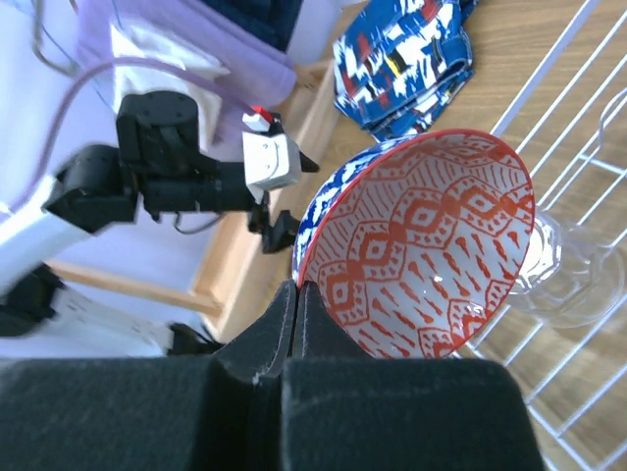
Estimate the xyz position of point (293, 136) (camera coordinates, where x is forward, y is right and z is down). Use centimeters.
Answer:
(83.8, -4.2, -21.4)

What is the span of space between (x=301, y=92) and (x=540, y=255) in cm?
73.8

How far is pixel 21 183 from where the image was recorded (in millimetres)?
746

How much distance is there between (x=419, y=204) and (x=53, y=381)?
169mm

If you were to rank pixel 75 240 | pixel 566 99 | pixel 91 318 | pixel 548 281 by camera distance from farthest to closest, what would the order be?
pixel 91 318 → pixel 75 240 → pixel 566 99 → pixel 548 281

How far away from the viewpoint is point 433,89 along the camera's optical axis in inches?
20.56

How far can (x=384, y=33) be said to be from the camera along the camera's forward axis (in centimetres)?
58.0

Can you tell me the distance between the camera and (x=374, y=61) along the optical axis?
596mm

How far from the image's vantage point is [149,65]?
555 mm

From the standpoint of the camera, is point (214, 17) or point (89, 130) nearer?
point (214, 17)

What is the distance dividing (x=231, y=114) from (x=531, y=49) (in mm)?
495

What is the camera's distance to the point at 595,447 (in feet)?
0.913

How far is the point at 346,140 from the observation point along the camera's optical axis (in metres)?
0.679

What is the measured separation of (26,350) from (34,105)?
0.493m

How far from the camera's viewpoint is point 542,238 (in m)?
0.245

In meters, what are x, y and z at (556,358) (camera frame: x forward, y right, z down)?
(0.316, 0.203, 0.103)

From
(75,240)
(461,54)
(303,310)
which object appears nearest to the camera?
(303,310)

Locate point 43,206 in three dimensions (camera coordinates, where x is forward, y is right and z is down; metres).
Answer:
(0.373, -0.263, -0.028)

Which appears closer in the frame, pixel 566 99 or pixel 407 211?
pixel 407 211

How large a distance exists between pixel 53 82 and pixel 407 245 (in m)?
0.805

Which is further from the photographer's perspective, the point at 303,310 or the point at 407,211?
the point at 407,211

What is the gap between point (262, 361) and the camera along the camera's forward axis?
0.244 feet
